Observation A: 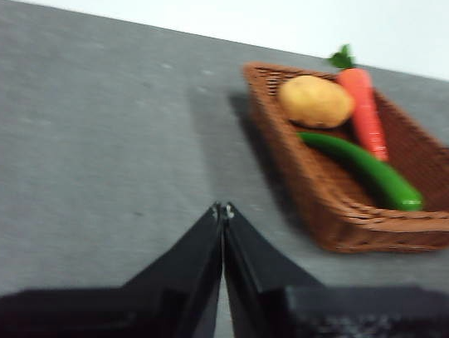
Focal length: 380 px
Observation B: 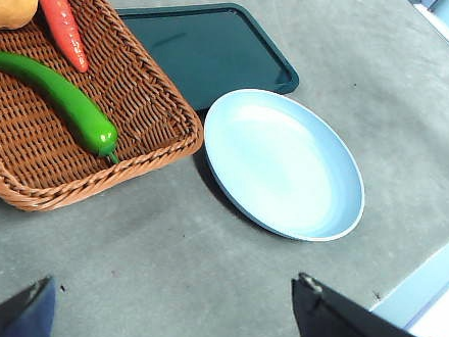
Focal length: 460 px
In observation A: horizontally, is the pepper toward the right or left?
right
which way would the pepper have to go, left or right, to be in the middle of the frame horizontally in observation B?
right
